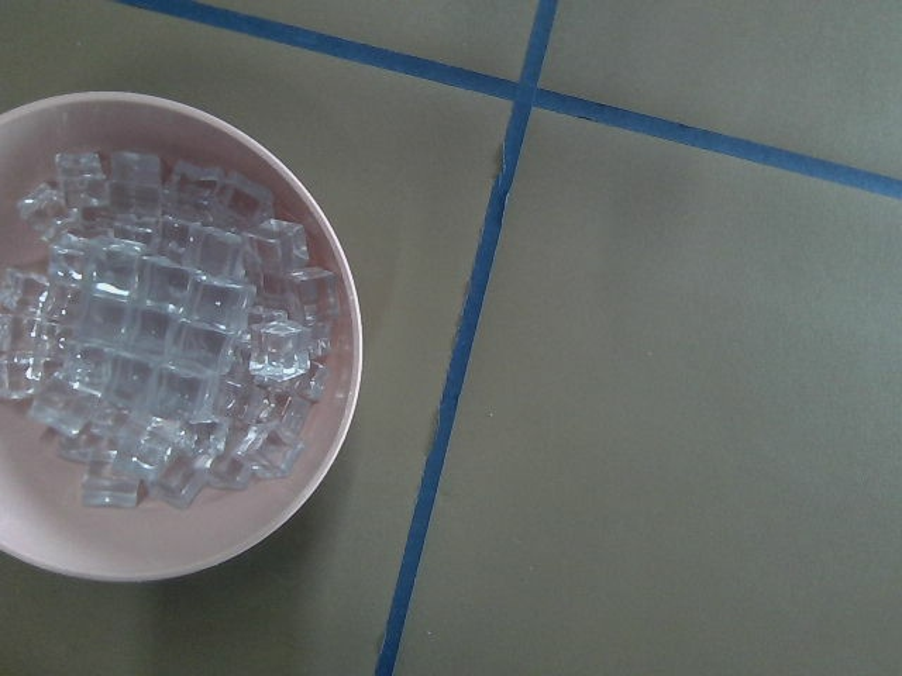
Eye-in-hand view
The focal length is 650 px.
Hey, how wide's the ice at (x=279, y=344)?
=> 0.026 m
